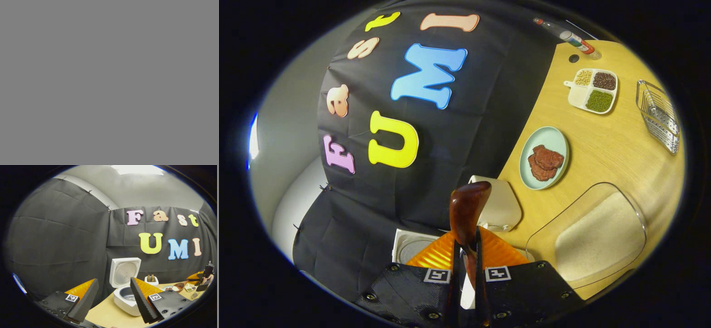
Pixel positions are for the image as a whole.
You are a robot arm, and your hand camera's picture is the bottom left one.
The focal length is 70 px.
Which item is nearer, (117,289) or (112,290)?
(117,289)

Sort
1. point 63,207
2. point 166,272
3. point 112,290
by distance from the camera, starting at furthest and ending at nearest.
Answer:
point 112,290, point 166,272, point 63,207

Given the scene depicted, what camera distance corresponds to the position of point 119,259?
0.437 m

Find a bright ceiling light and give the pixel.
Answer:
(137, 169)

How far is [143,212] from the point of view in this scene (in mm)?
1019

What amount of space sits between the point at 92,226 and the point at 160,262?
1.087 meters

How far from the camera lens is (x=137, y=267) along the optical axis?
1.710 ft

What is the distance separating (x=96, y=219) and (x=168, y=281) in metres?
1.493

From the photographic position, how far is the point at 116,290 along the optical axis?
1.477ft

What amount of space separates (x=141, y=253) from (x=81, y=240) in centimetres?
79.0

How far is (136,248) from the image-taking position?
3.159 ft

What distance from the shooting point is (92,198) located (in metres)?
0.946

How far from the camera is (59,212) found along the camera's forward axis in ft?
1.682

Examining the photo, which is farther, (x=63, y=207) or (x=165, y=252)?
(x=165, y=252)

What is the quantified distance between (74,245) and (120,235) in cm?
72.3

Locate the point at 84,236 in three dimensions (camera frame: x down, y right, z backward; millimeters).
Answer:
(-140, -297, -846)

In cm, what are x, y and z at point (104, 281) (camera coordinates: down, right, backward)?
(66.3, -7.5, -109.1)

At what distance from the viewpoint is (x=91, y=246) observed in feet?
3.092
